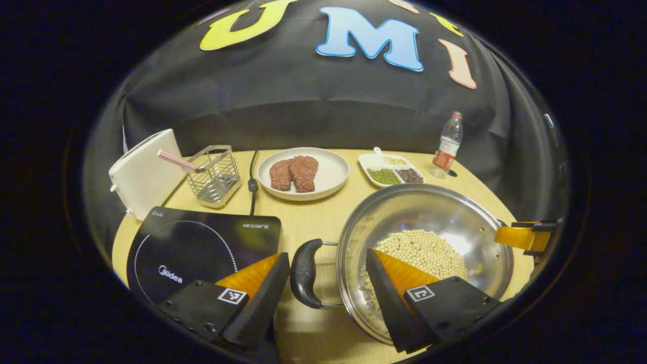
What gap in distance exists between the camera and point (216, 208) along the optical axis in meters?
0.29

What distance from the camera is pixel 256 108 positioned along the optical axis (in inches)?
15.66

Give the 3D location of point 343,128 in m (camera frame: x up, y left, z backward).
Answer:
(0.192, -0.062, -0.464)

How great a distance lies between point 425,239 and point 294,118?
45.8 centimetres

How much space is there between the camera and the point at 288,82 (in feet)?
1.16

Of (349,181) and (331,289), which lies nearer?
(331,289)

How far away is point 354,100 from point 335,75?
0.333ft

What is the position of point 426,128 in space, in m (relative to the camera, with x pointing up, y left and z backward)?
(0.232, -0.376, -0.470)

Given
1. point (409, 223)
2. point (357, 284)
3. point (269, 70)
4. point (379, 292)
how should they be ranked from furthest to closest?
1. point (269, 70)
2. point (409, 223)
3. point (357, 284)
4. point (379, 292)

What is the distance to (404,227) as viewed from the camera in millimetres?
236

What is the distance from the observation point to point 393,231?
231mm

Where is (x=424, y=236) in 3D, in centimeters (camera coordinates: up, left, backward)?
(-9.9, -16.9, -22.0)

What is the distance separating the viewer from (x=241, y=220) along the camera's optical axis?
206 mm

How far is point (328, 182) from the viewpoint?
1.201 ft

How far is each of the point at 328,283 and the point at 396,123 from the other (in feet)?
1.72

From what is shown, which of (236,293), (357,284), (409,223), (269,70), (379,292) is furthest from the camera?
(269,70)

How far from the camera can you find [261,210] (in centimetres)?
29.7

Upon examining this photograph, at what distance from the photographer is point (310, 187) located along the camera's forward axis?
332mm

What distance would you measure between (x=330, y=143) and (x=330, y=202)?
0.26 meters

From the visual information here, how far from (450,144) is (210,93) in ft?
2.48

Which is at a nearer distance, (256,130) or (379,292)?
(379,292)

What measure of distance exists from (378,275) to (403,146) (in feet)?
1.77

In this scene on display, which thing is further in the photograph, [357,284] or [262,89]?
[262,89]
